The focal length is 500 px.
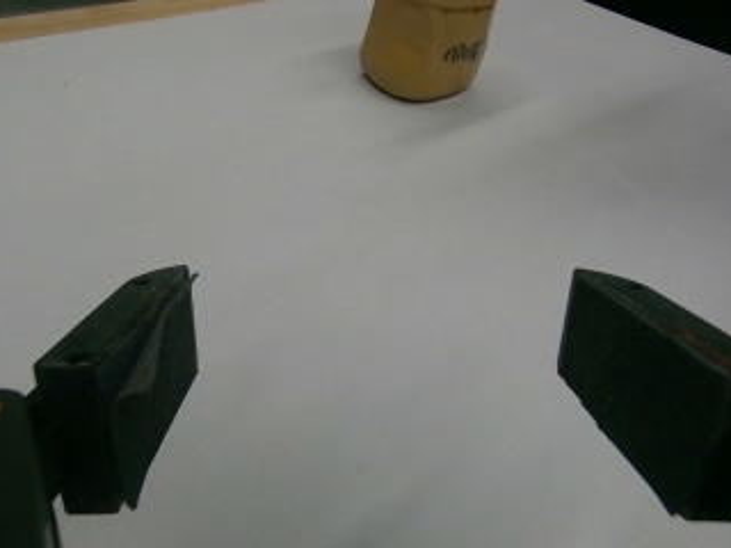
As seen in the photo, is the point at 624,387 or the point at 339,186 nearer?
the point at 624,387

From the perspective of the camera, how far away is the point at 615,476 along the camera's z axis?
6.81 inches

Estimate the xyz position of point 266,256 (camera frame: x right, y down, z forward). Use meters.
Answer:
(-0.044, -0.008, 0.217)

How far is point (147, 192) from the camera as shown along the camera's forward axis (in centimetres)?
23.4

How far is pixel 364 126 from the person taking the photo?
30.8 centimetres

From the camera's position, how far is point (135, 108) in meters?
0.285

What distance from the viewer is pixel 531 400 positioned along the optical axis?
0.188 metres

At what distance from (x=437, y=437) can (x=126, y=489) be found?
0.409 feet

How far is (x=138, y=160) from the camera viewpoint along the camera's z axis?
250 millimetres

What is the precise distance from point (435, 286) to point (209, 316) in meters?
0.097

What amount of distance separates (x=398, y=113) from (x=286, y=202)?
4.84 inches

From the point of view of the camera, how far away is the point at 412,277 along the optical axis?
0.730ft

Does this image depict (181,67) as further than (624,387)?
Yes

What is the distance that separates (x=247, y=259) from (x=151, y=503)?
105mm

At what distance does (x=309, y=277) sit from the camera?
213mm

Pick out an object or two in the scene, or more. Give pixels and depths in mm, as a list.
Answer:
- cup [426,44]: 307 mm

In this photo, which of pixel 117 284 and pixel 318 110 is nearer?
pixel 117 284

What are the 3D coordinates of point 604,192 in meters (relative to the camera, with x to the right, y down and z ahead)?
(0.137, -0.047, 0.296)
